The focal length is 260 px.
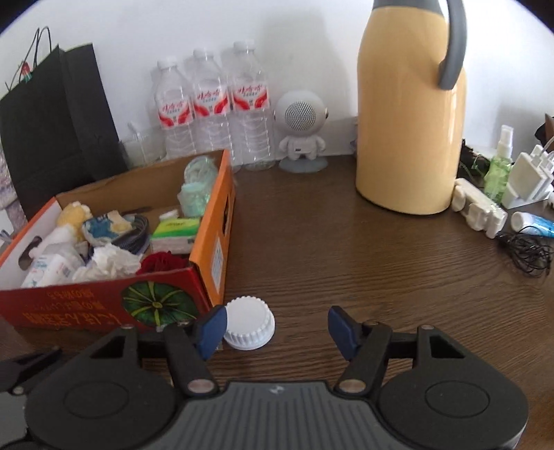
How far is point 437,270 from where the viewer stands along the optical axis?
0.696ft

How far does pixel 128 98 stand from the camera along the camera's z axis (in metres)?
0.354

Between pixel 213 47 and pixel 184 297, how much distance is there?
39.9 cm

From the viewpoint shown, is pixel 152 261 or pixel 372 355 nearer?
pixel 372 355

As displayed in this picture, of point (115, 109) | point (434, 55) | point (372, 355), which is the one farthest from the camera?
point (115, 109)

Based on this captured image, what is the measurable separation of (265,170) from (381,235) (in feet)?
0.782

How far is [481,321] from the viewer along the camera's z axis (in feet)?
0.530

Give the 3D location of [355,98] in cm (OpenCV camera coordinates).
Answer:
(13.8, -27.2, 39.2)

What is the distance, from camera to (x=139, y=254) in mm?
267

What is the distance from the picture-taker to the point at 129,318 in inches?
6.68

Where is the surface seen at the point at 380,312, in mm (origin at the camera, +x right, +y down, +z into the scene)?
(80, 50, 188)

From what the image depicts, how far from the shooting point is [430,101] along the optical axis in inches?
7.68

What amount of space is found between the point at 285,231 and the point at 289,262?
0.051 metres

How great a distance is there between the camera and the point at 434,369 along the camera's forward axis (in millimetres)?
56

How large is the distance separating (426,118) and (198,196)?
0.267 m

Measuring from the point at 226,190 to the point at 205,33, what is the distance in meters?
0.305

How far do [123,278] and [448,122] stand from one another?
327 mm

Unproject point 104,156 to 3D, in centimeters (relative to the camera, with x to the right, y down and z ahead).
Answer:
(-30.9, -16.3, 35.7)

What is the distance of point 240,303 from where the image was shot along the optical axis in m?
0.188

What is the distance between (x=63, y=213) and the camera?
0.289m

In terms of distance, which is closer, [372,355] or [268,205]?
[372,355]

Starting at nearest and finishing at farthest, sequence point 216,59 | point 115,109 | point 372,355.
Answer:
point 372,355 → point 216,59 → point 115,109

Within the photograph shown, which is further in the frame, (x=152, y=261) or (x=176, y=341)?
(x=152, y=261)
